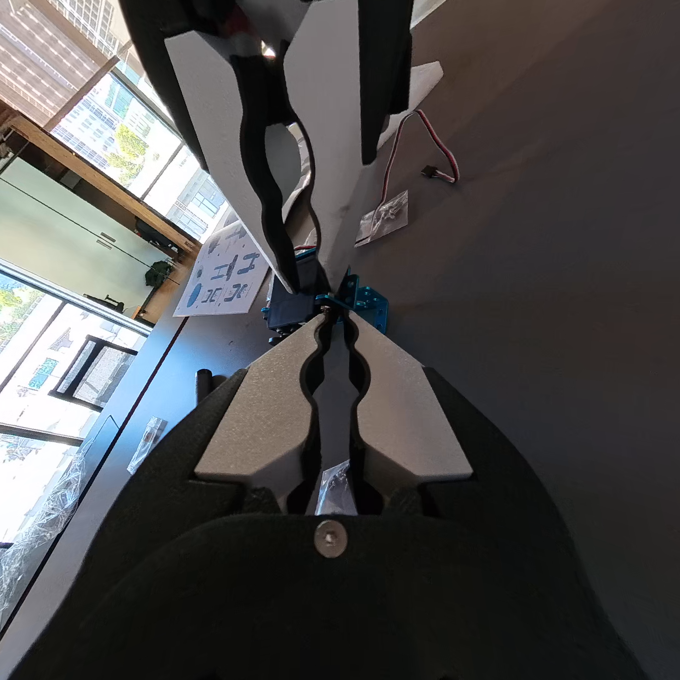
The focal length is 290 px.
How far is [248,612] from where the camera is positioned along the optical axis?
0.042 m

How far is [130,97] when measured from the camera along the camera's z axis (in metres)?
2.915

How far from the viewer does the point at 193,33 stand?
93 millimetres

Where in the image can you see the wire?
(443,147)

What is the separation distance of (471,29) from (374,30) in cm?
35.6

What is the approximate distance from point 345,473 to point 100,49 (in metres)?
4.410

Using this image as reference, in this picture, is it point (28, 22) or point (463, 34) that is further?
point (28, 22)

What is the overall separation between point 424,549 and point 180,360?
0.420 m

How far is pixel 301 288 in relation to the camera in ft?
0.526

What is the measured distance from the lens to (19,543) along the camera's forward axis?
393 mm

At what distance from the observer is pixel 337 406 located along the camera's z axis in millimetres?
181

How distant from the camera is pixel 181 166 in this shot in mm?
3307

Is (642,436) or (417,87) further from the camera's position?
(417,87)

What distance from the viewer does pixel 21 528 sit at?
2.496 meters

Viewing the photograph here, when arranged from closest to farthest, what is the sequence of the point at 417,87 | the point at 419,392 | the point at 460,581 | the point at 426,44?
1. the point at 460,581
2. the point at 419,392
3. the point at 417,87
4. the point at 426,44

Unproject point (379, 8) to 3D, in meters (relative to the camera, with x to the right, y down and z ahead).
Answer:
(0.011, -0.091, 0.078)

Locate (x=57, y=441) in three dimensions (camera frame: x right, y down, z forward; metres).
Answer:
(-2.573, 0.922, 2.602)

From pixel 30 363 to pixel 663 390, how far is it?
372.3 centimetres
